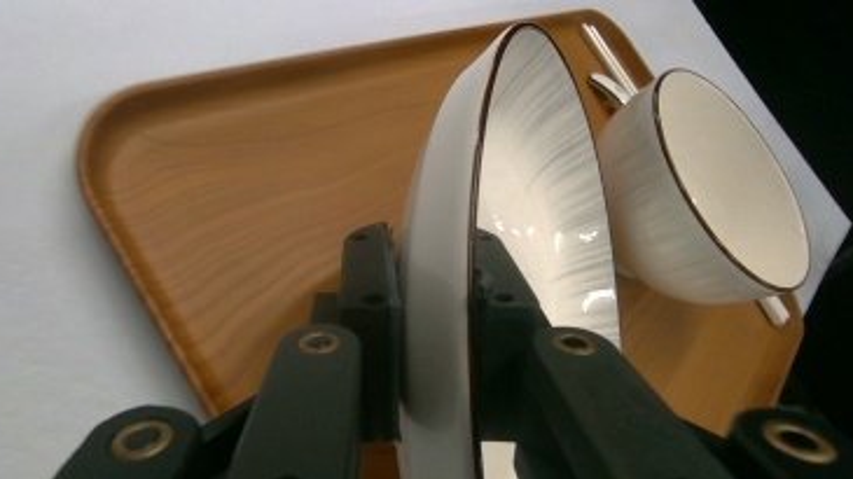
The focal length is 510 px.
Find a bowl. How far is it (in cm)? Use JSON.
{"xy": [683, 204], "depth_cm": 20.1}
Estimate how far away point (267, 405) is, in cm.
6.4
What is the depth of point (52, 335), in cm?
13.5
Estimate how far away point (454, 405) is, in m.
0.081
